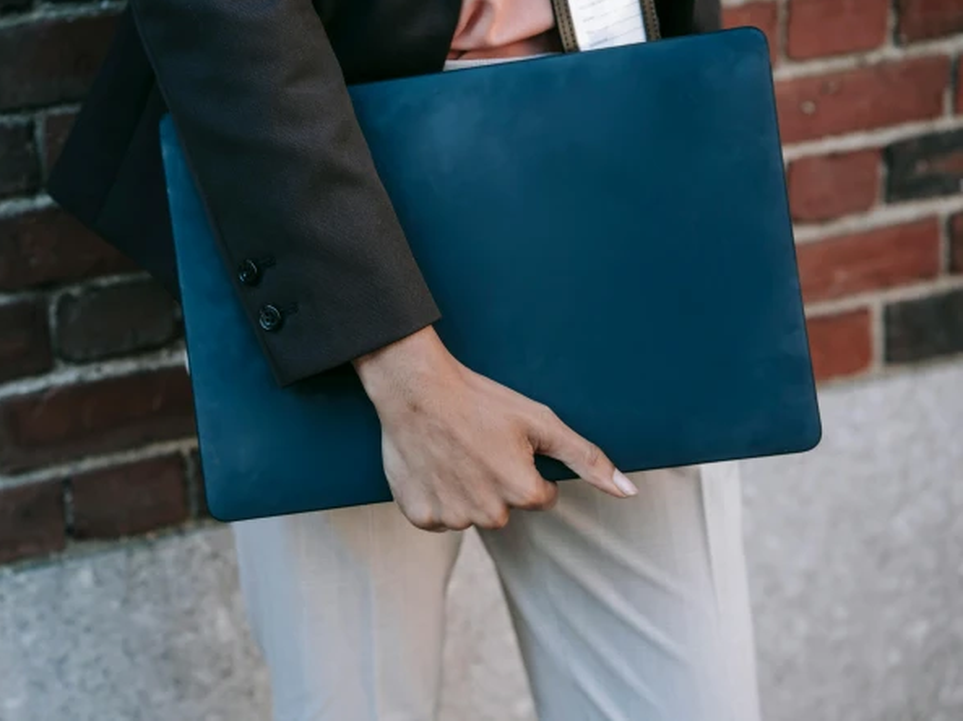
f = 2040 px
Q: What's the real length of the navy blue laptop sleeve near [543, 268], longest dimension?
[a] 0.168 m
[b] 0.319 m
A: b
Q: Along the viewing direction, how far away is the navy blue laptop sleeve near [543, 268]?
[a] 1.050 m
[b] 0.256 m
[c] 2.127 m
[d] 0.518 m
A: a
